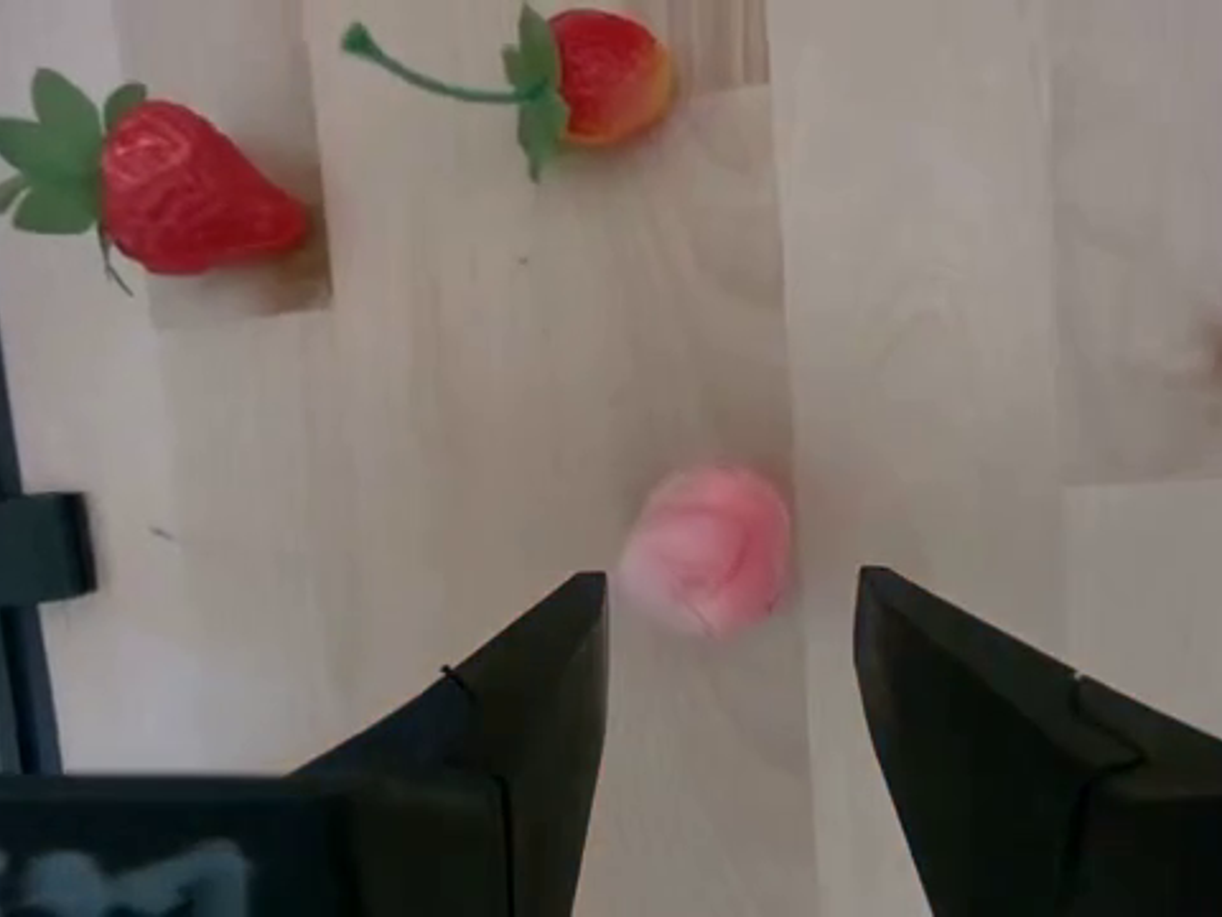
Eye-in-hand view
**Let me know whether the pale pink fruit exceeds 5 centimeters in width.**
no

